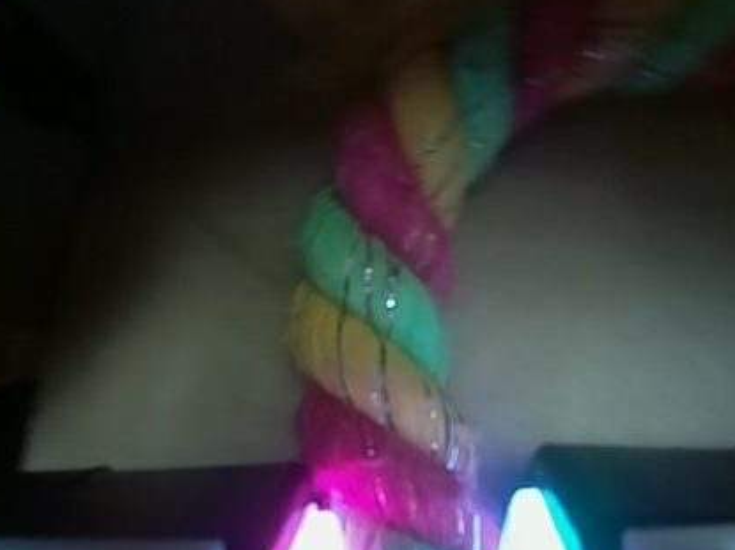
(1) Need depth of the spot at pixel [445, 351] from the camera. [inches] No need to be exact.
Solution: The camera is 3 inches from the spot at pixel [445, 351].
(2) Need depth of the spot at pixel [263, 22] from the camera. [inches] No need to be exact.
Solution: The camera is 3 inches from the spot at pixel [263, 22].
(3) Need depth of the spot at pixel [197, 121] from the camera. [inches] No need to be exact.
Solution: The camera is 3 inches from the spot at pixel [197, 121].
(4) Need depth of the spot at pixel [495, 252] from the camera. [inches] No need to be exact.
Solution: The camera is 3 inches from the spot at pixel [495, 252].
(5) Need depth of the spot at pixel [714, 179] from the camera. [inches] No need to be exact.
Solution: The camera is 3 inches from the spot at pixel [714, 179].
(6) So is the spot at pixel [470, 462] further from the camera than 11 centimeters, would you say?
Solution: No
